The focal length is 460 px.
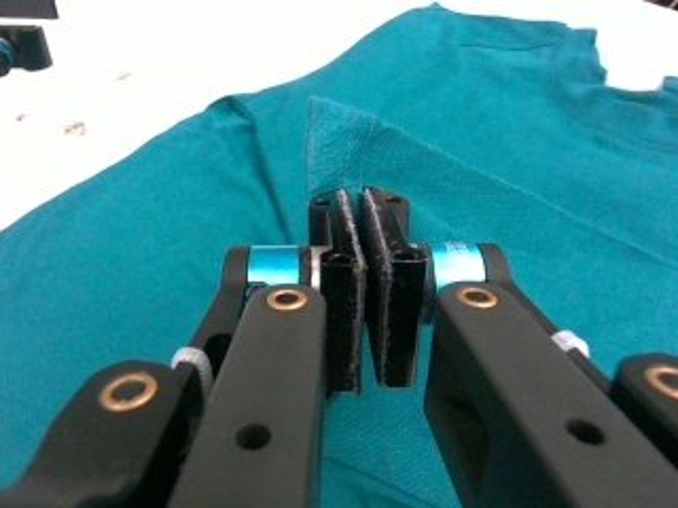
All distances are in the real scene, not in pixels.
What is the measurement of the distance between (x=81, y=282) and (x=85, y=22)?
0.975ft

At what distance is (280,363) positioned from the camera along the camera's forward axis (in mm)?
61

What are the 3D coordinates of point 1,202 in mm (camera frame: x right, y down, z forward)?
(-211, -32, 276)

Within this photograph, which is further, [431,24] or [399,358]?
[431,24]

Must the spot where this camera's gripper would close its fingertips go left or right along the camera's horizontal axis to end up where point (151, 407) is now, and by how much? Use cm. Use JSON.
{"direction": "left", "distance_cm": 2.7}

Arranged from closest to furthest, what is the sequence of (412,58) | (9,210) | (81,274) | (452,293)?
(452,293) < (81,274) < (9,210) < (412,58)

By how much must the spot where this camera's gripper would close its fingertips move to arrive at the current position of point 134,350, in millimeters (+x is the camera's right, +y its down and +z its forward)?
(-96, 38, 92)

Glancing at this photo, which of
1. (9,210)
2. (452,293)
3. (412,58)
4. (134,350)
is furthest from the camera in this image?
(412,58)

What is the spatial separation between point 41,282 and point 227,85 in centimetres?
18.3

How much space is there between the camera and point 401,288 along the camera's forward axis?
89 millimetres

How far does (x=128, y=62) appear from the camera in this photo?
0.36 m

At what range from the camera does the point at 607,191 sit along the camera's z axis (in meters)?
0.24

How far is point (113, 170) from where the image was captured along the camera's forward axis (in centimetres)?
28.3

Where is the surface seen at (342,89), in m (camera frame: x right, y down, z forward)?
(0.002, -0.104, 0.292)

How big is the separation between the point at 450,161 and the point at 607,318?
106 mm

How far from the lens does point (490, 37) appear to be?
32.8cm

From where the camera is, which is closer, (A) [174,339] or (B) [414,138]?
(A) [174,339]

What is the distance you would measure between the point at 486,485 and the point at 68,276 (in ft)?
0.77

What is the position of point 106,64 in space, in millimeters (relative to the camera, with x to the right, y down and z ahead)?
(-185, -152, 357)

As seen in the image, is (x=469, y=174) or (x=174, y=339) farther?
(x=469, y=174)

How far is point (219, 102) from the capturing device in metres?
0.30

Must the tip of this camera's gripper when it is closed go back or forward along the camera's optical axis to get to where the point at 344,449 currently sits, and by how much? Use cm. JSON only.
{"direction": "forward", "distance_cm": 6.2}

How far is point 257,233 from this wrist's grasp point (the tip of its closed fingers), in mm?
134

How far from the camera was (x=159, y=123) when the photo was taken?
30.8cm

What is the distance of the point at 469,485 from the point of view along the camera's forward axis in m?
0.07

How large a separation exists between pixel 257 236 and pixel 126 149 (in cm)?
12.8

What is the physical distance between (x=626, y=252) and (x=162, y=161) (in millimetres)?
257
